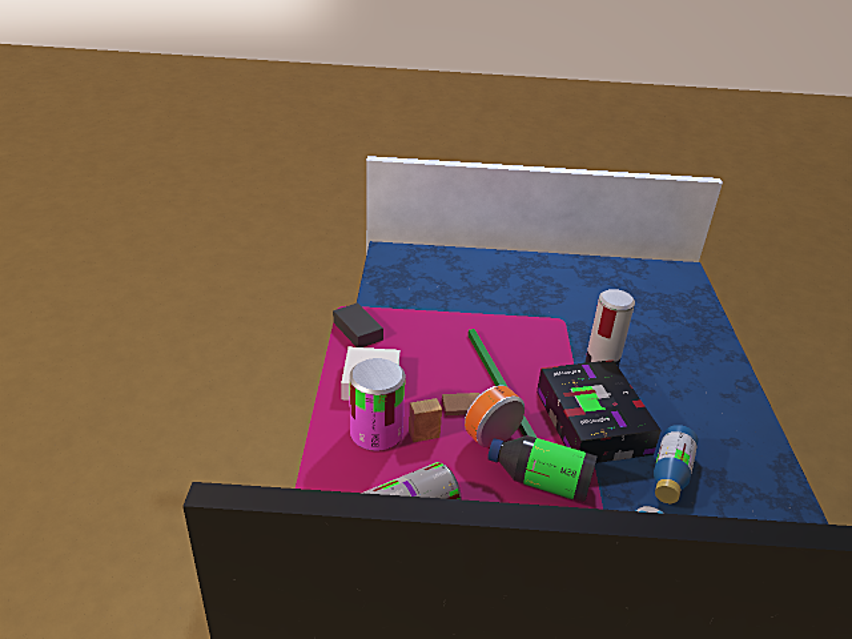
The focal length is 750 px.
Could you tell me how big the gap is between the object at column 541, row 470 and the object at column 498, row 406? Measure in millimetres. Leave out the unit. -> 12
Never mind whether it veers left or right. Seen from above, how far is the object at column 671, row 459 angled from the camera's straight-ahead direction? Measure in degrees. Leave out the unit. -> 22
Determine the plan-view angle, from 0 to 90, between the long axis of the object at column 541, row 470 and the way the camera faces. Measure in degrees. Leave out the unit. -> 71
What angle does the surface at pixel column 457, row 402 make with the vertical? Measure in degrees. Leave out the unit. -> 90
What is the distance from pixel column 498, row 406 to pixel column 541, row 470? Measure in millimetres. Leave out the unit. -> 101
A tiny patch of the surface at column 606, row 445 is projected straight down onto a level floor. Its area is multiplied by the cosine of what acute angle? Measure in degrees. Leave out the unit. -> 90
